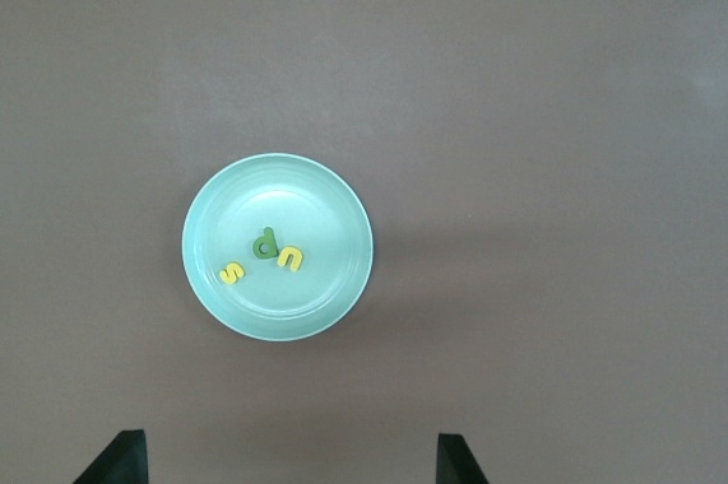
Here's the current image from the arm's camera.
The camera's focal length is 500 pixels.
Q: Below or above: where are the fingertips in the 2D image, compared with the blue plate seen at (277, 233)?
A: below
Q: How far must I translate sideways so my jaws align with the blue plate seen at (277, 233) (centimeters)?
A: left 4.2
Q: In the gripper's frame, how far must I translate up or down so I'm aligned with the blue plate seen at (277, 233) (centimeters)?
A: up 5.2
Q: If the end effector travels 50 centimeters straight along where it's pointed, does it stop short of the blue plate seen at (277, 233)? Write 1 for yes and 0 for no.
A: 0
